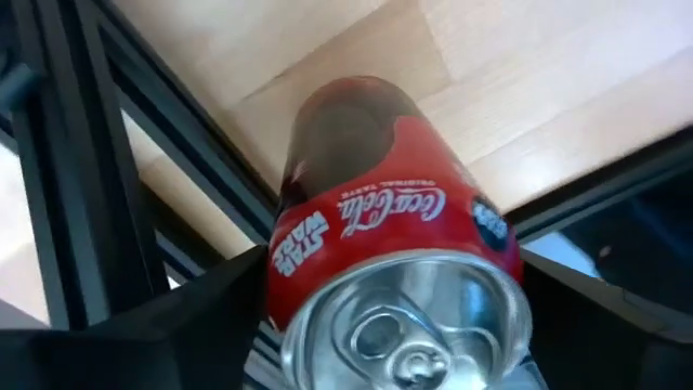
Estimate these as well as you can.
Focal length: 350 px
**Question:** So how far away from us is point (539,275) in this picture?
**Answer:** 8.5 centimetres.

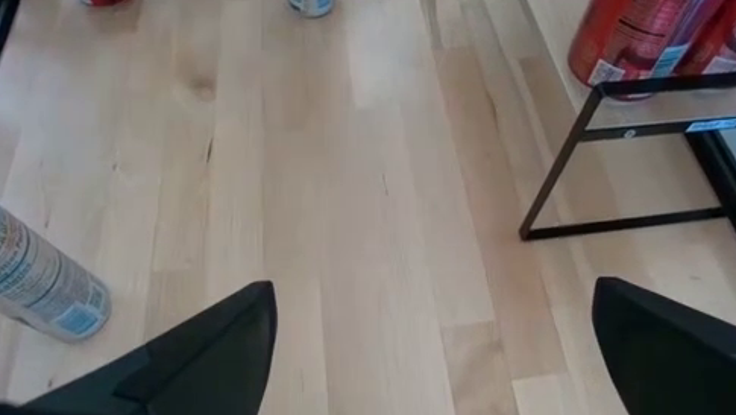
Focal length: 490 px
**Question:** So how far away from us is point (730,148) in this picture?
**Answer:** 46.5 centimetres.

